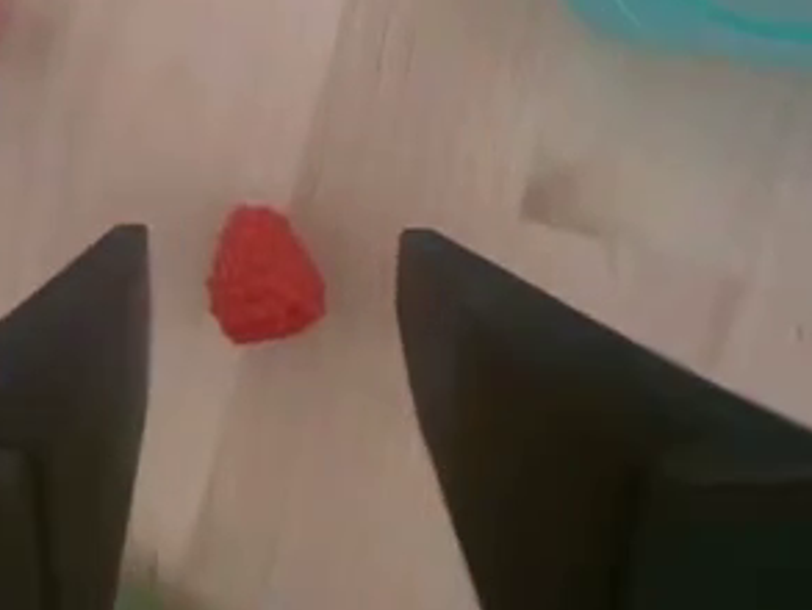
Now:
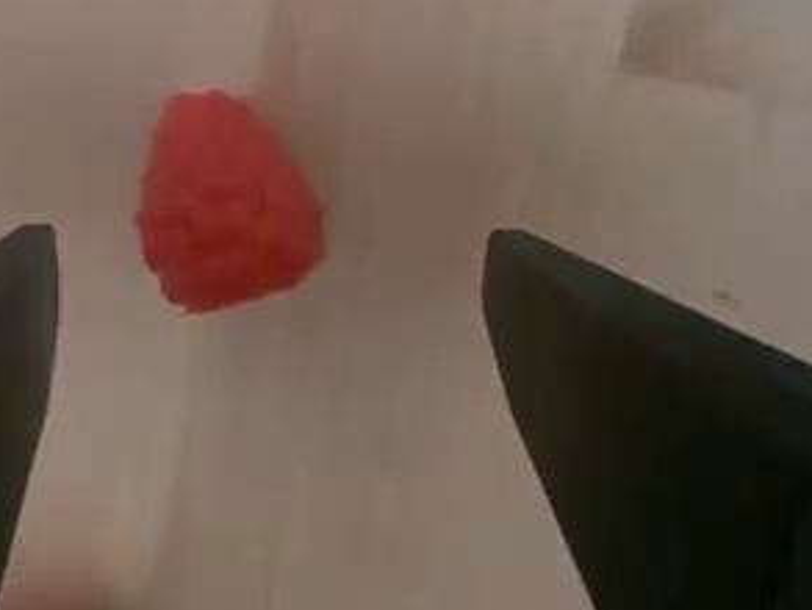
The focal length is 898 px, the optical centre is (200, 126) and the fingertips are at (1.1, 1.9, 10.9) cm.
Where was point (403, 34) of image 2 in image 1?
[384, 180]
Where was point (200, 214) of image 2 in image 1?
[249, 279]
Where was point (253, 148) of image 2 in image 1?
[285, 242]
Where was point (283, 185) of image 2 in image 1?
[302, 267]
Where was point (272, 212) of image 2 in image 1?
[294, 282]
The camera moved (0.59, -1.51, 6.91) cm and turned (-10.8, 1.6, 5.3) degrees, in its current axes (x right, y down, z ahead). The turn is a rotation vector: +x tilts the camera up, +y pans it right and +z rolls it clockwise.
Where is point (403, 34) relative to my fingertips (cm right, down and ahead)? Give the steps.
In image 1: (384, 180)
Lens distortion: small
With the camera's turn undone = (384, 180) rotated by (10.8, -1.6, -5.3) degrees = (356, -6)
Disparity in x = 356 - 403 = -47 px
Pixels from centre = 356 - 200 = 156 px
Depth = (focal length · move right - pixels from centre · move ahead) / disparity = (898 · 0.59 - 156 · 6.91) / (-47) = (529.82 - 1077.96) / (-47) = -548.14 / (-47) = 11.7 cm
Right of the camera = (x - centre x) · depth / focal length = (403 - 200) · 11.7 / 898 = 2.6 cm
Down from the camera = (y - centre y) · depth / focal length = (34 - 126) · 11.7 / 898 = -1.2 cm
From the fingertips = (right, down, depth) - fingertips = (2.6, -1.2, 11.7) - (1.1, 1.9, 10.9) = (1.5, -3.1, 0.8) cm
Would closing now pinch that exact spot? no
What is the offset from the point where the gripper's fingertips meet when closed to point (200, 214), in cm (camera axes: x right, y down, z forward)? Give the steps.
In image 1: (249, 279)
Lens distortion: small
With the camera's turn undone = (249, 279) rotated by (10.8, -1.6, -5.3) degrees = (229, 104)
Disparity in y = 104 - 214 = -110 px
Pixels from centre = 104 - 126 = -22 px
Depth = (focal length · move down - pixels from centre · move ahead) / disparity = (898 · (-1.51) - (-22) · 6.91) / (-110) = (-1355.98 - (-152.02)) / (-110) = -1203.96 / (-110) = 10.9 cm
Right of the camera = (x - centre x) · depth / focal length = (200 - 200) · 10.9 / 898 = 0.0 cm
Down from the camera = (y - centre y) · depth / focal length = (214 - 126) · 10.9 / 898 = 1.1 cm
From the fingertips = (right, down, depth) - fingertips = (0.0, 1.1, 10.9) - (1.1, 1.9, 10.9) = (-1.1, -0.8, 0.0) cm
Would closing now pinch that exact spot? yes
